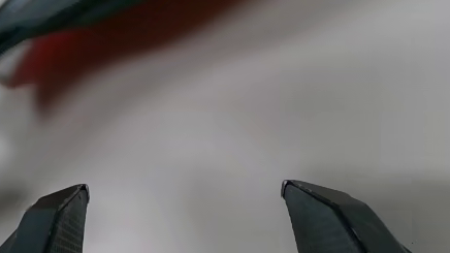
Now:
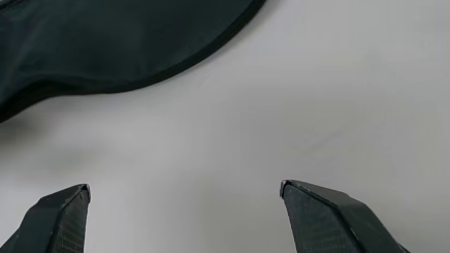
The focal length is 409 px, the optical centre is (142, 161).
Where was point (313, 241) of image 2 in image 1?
on the gripper
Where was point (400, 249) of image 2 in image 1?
on the gripper
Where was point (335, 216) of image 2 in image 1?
on the gripper
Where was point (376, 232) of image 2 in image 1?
on the gripper
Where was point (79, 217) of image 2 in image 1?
on the gripper
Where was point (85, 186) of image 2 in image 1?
on the gripper
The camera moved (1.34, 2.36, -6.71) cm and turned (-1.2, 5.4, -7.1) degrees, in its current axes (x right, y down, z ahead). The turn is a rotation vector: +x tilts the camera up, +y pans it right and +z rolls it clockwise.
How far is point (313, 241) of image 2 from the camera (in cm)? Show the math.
Match in image 1: it moves with the camera, so can't triangulate
Estimated depth ≈ 8.6 cm
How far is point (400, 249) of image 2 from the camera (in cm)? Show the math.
Match in image 1: it moves with the camera, so can't triangulate
Estimated depth ≈ 6.8 cm
